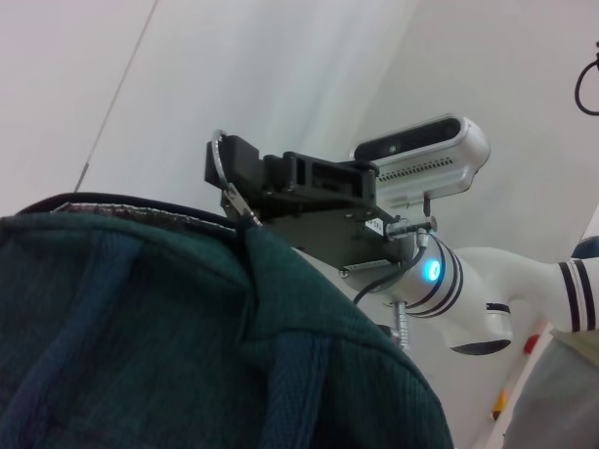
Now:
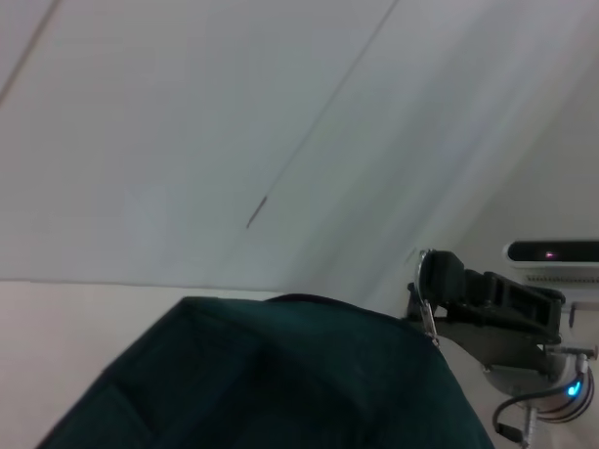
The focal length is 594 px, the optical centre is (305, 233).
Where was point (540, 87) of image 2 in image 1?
[376, 22]
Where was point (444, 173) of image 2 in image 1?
[297, 121]
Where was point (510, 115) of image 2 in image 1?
[352, 54]
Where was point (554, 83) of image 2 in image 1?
[388, 18]
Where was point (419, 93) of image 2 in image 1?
[251, 26]
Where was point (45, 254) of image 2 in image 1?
out of view
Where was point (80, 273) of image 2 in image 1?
out of view
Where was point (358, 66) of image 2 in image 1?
out of view
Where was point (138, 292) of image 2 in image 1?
out of view
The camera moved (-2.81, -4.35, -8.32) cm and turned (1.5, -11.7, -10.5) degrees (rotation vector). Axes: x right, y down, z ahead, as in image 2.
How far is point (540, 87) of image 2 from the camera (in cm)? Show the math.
Match in image 1: (376, 22)
Lens distortion: small
Corrected for the turn = (376, 22) rotated by (-1.5, 11.7, 10.5) degrees = (541, 57)
Disparity in y = 57 − 87 = -30 px
Pixels from centre = 57 − 233 = -176 px
Depth = (focal length × move down − pixels from centre × move ahead) ÷ disparity = (594 × (-4.35) − (-176) × (-8.32)) ÷ (-30) = (-2583.9 − 1464.32) ÷ (-30) = -4048.22 ÷ (-30) = 134.9 cm
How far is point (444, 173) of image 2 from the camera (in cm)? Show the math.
Match in image 1: (297, 121)
Lens distortion: small
Corrected for the turn = (297, 121) rotated by (-1.5, 11.7, 10.5) degrees = (438, 146)
Disparity in y = 146 − 173 = -27 px
Pixels from centre = 146 − 233 = -87 px
Depth = (focal length × move down − pixels from centre × move ahead) ÷ disparity = (594 × (-4.35) − (-87) × (-8.32)) ÷ (-27) = (-2583.9 − 723.84) ÷ (-27) = -3307.74 ÷ (-27) = 122.5 cm
